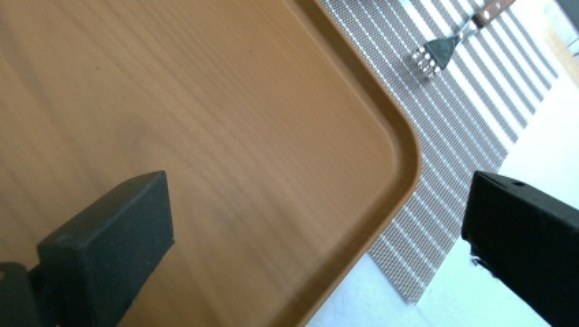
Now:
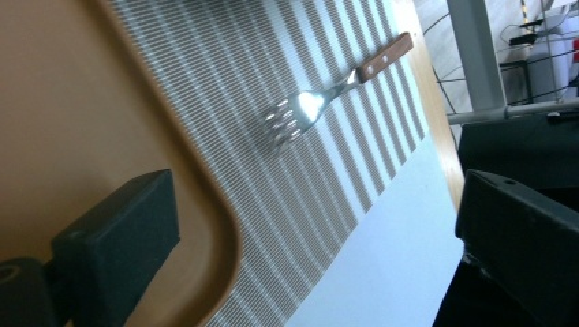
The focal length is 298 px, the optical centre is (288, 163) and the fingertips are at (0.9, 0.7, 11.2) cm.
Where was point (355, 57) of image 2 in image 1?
[467, 11]
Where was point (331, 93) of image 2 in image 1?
[454, 41]
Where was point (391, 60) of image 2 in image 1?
[503, 6]
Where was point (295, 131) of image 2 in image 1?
[435, 70]
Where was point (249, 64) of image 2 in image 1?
[387, 25]
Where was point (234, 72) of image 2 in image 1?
[379, 32]
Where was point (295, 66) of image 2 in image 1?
[420, 23]
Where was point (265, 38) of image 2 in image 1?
[393, 6]
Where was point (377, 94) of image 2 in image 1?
[496, 39]
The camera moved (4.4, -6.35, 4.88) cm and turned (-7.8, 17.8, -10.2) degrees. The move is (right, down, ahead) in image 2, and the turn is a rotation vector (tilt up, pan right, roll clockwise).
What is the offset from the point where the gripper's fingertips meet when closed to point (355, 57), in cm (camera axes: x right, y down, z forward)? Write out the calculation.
In image 1: (467, 11)
Lens distortion: small
Without the rotation = (467, 11) rotated by (7.8, -17.8, 10.2) degrees = (390, 7)
Shift in y = 7 − 57 = -50 px
Pixels from centre = 7 − 163 = -156 px
Depth = (focal length × move down − pixels from centre × move ahead) / shift = (298 × (-6.35) − (-156) × 4.88) / (-50) = (-1892.3 − (-761.28)) / (-50) = -1131.02 / (-50) = 22.6 cm
Right of the camera = (x − centre x) × depth / focal length = (355 − 288) × 22.6 / 298 = 5.1 cm
Down from the camera = (y − centre y) × depth / focal length = (57 − 163) × 22.6 / 298 = -8.0 cm
Offset = (right, down, depth) − fingertips = (5.1, -8.0, 22.6) − (0.9, 0.7, 11.2) = (4.2, -8.7, 11.4) cm
Would closing now pinch that exact spot? no
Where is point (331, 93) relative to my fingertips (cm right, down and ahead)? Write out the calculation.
In image 1: (454, 41)
Lens distortion: small
Without the rotation = (454, 41) rotated by (7.8, -17.8, 10.2) degrees = (374, 32)
Shift in y = 32 − 93 = -61 px
Pixels from centre = 32 − 163 = -131 px
Depth = (focal length × move down − pixels from centre × move ahead) / shift = (298 × (-6.35) − (-131) × 4.88) / (-61) = (-1892.3 − (-639.28)) / (-61) = -1253.02 / (-61) = 20.5 cm
Right of the camera = (x − centre x) × depth / focal length = (331 − 288) × 20.5 / 298 = 3.0 cm
Down from the camera = (y − centre y) × depth / focal length = (93 − 163) × 20.5 / 298 = -4.8 cm
Offset = (right, down, depth) − fingertips = (3.0, -4.8, 20.5) − (0.9, 0.7, 11.2) = (2.1, -5.5, 9.3) cm
Would closing now pinch that exact spot? no
